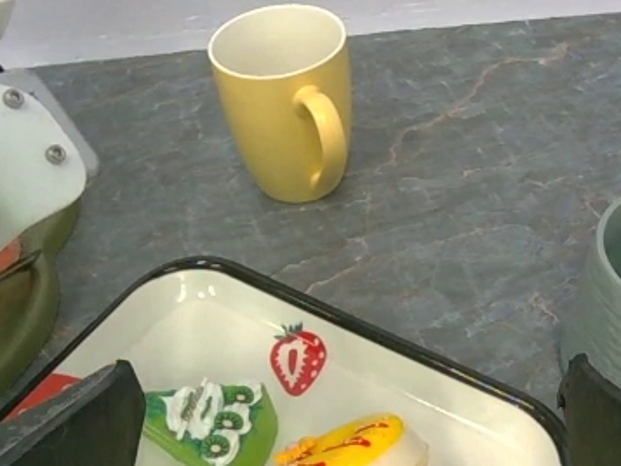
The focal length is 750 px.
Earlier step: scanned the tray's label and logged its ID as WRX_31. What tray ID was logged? The logged tray ID was WRX_31.
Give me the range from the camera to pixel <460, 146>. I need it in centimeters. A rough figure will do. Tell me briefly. 51 cm from the camera.
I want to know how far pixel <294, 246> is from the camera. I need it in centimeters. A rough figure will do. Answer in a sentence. It's roughly 47 cm from the lens.
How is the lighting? The scene is brightly and fairly evenly lit.
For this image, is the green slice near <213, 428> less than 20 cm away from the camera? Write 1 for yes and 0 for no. 0
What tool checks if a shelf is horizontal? A spirit level
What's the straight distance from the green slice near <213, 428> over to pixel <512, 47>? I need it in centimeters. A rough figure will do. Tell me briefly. About 40 cm apart.
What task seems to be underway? The gripper may be handling the food-like items on the tray, though the exact task isn't clear.
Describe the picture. A yellow mug stands on a grey marbled surface behind a white, dark-rimmed tray with a strawberry design and colourful food-like items, with green objects at the sides and dark gripper tips at the bottom corners.
